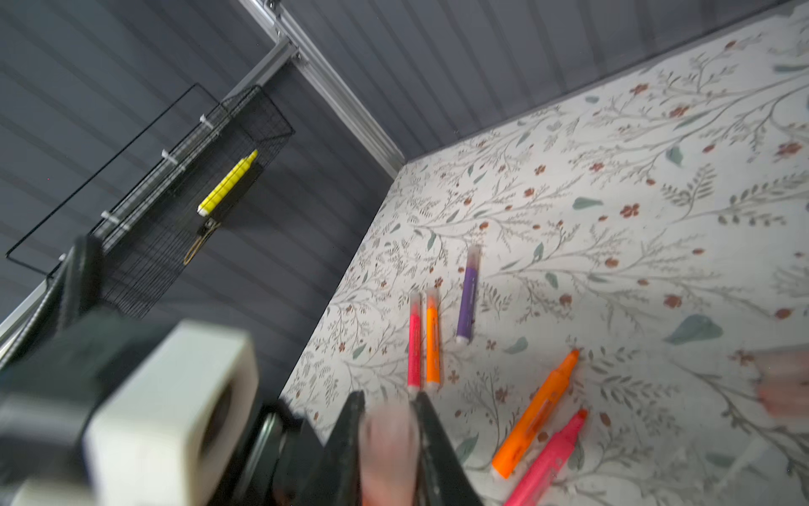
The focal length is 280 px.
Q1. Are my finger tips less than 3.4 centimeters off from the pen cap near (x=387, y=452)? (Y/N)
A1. Y

